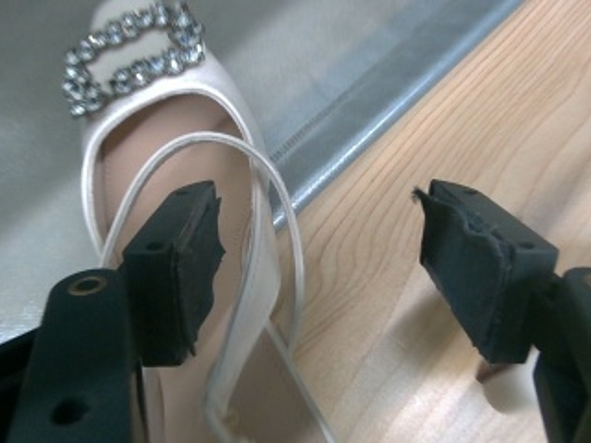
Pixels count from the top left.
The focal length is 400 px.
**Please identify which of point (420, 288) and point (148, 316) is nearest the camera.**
Point (148, 316).

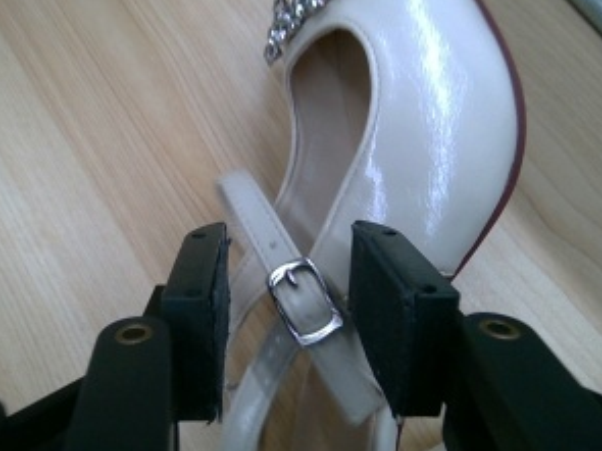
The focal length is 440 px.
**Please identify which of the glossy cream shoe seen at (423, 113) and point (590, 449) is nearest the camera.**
Point (590, 449).

